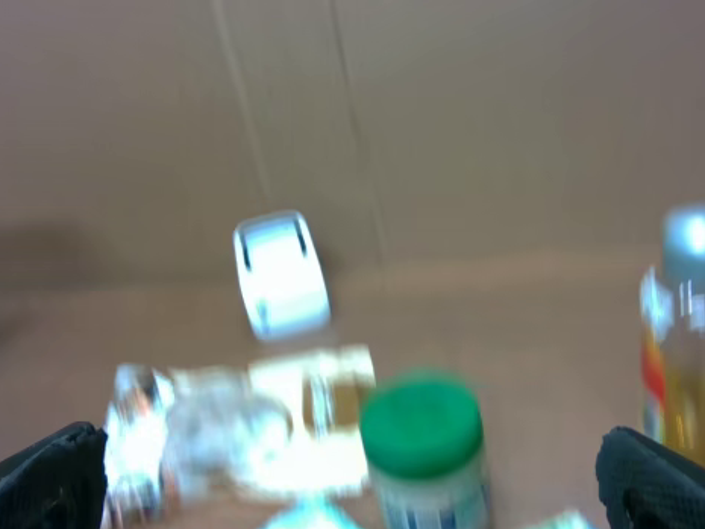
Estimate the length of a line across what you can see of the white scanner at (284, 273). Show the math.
Actual size ≈ 8.8 cm
Opposite edges: (239, 285), (319, 265)
Size in pixels = sqrt((319 - 239)^2 + (285 - 265)^2) = 82 px
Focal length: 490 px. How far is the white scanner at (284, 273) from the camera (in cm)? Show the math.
Distance = focal length * actual size / size in pixels = 490 * 8.8 / 82 = 52.6 cm
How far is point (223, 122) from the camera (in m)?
0.629
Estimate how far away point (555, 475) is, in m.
0.308
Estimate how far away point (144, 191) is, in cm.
70.6
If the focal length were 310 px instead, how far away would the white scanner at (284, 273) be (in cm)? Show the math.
Distance = focal length * actual size / size in pixels = 310 * 8.8 / 82 = 33.3 cm
